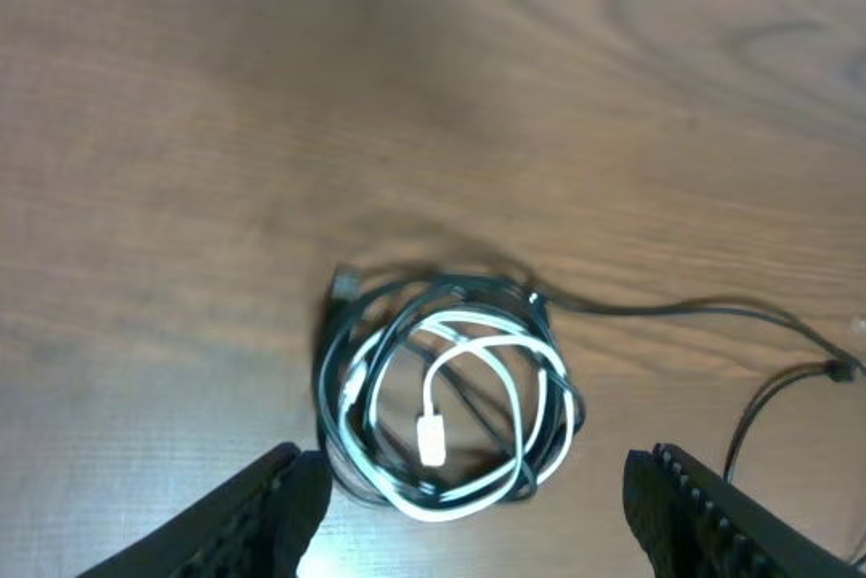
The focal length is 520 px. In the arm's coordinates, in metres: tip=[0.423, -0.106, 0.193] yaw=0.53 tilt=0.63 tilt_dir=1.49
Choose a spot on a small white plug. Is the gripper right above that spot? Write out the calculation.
Small white plug: pixel (432, 423)
Where the gripper would land: (336, 367)
Error right in the image ≈ 0.054 m
Error up in the image ≈ -0.033 m
Image right, in the arm's axes = (cos(yaw), sin(yaw)) = (cos(0.53), sin(0.53)) = (0.863, 0.506)
Image up, in the arm's axes = (-sin(yaw), cos(yaw)) = (-0.506, 0.863)
Move = error right × image right + error up × image up = 0.054 × (0.863, 0.506) + (-0.033) × (-0.506, 0.863) = (0.063, -0.001) m
Target = tip + move = (0.423, -0.106) + (0.063, -0.001) = (0.486, -0.107) m
Distance to move = √(0.063² + (-0.001)²) = 0.063 m
Lined up (within 0.02 m)? 0.063 ≥ 0.02, so no
